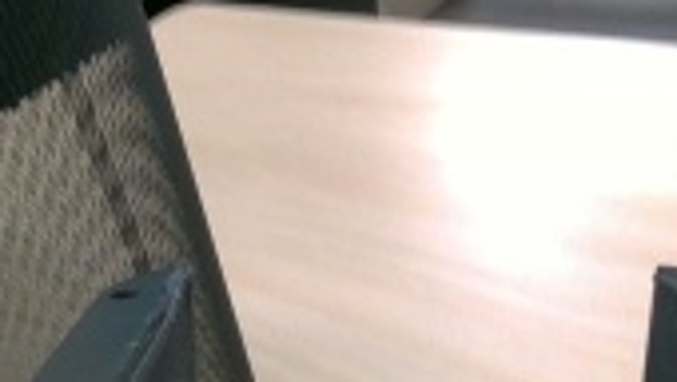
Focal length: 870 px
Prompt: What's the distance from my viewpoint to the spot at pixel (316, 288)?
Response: 0.408 m

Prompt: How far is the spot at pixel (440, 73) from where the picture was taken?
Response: 0.560 m

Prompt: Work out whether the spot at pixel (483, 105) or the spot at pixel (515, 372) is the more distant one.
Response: the spot at pixel (483, 105)

